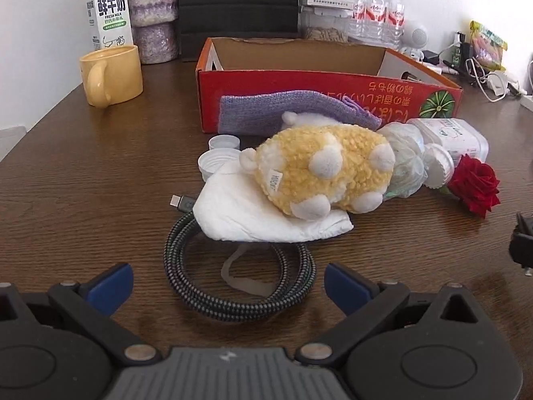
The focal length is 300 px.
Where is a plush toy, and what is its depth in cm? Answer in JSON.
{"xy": [328, 171], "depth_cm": 15.9}
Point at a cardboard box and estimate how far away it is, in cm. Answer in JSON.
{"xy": [311, 83], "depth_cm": 28.1}
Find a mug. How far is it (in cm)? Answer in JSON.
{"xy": [112, 77], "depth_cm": 39.0}
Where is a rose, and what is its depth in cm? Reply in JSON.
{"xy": [476, 183], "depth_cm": 19.3}
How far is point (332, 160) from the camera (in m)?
0.159
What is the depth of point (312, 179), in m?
0.162
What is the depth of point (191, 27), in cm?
57.3
